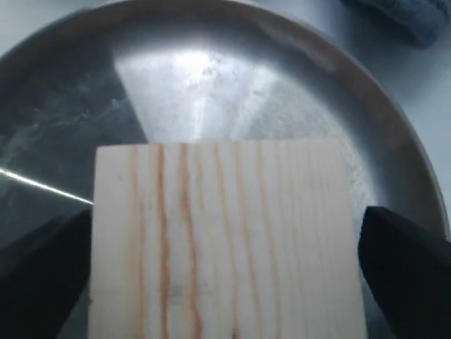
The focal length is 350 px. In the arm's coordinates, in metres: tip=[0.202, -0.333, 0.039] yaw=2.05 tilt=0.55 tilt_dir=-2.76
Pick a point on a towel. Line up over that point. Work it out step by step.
Towel: at (416, 21)
Spot straight below the gripper: (229, 246)
Gap right in the image ≈ 0.102 m
Gap up in the image ≈ 0.114 m
Image right, in the arm's axes = (cos(yaw), sin(yaw)) = (cos(2.05), sin(2.05)) = (-0.461, 0.887)
Image up, in the arm's axes = (-sin(yaw), cos(yaw)) = (-0.887, -0.461)
Move = gap right * image right + gap up * image up = 0.102 * (-0.461, 0.887) + 0.114 * (-0.887, -0.461) = (-0.148, 0.038) m
New position = tip + move = (0.202, -0.333) + (-0.148, 0.038) = (0.054, -0.295) m
Distance to move = sqrt((-0.148)^2 + 0.038^2) = 0.153 m
Lined up already (within 0.02 m)? 0.153 >= 0.02, so no
